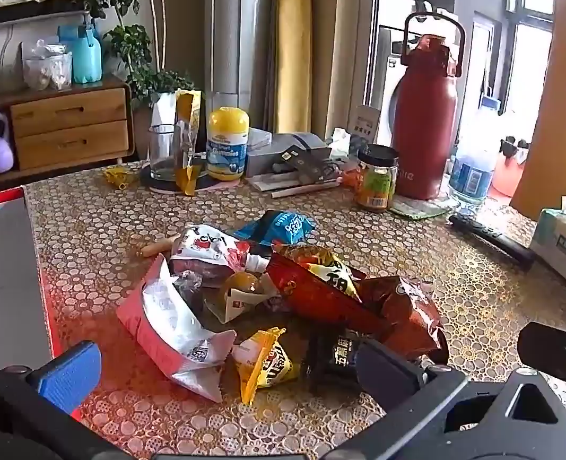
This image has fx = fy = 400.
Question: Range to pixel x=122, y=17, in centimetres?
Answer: Approx. 151.3 cm.

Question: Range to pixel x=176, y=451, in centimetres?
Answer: Approx. 23.0 cm.

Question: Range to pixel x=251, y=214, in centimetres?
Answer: Approx. 53.6 cm.

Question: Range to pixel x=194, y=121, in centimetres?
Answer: Approx. 55.4 cm.

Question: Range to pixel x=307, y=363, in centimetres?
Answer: Approx. 29.5 cm.

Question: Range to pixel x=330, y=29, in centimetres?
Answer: Approx. 155.0 cm.

